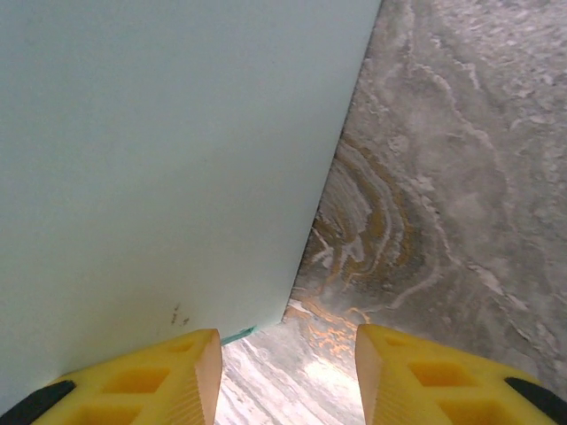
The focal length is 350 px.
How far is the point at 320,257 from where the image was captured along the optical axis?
12.8cm

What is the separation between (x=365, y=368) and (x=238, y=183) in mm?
56

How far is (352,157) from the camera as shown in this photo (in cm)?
12.2

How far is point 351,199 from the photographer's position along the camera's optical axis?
0.399ft

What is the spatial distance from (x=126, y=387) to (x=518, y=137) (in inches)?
4.51

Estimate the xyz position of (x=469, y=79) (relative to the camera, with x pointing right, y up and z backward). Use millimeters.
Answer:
(54, 39, -101)

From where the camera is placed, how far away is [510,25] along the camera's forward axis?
0.096 m

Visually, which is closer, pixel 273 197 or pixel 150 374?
pixel 150 374

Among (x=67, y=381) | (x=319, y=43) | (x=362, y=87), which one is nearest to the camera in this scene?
(x=67, y=381)

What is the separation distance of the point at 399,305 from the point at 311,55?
0.081 meters

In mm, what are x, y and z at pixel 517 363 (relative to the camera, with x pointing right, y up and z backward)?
(63, -40, -92)

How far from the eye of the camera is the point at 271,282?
0.403ft

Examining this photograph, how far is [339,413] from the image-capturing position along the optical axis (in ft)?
0.396

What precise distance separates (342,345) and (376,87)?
0.297 feet

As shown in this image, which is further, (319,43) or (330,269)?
(330,269)

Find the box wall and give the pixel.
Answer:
[169,150]

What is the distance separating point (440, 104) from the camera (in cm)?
10.5

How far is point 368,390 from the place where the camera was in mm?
82
